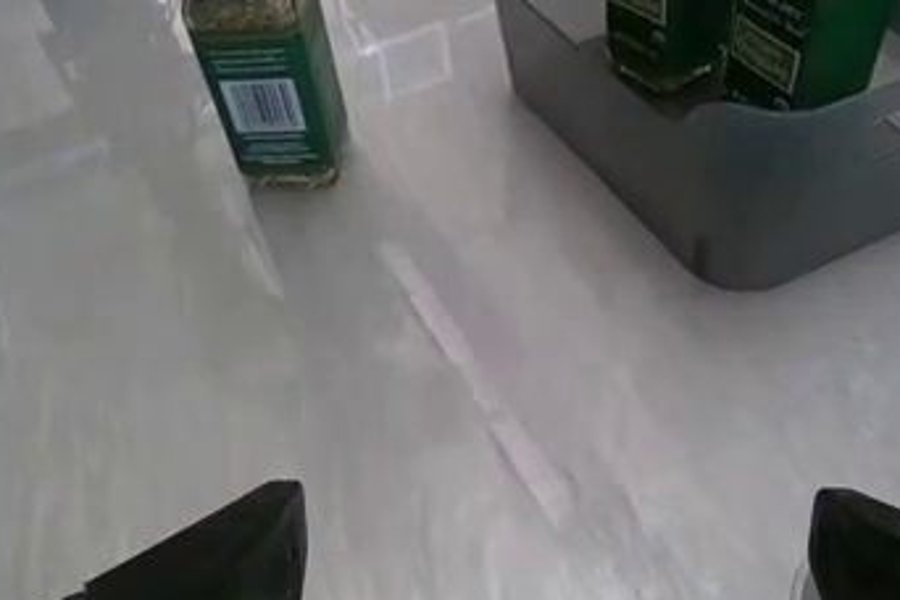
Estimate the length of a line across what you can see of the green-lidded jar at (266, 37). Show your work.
Real span ~ 5.0 cm
Edge pixels: (195, 54), (326, 24)
Span in the image = sqrt((326 - 195)**2 + (54 - 24)**2) = 134 px
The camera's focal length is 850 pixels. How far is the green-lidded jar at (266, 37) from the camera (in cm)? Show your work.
Distance from the camera = focal length * real span / span in the image = 850 * 5.0 / 134 = 31.7 cm
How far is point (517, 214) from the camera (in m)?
0.344
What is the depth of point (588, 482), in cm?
26.4
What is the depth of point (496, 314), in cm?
31.1
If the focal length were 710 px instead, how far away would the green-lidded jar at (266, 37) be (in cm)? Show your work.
Distance from the camera = focal length * real span / span in the image = 710 * 5.0 / 134 = 26.5 cm
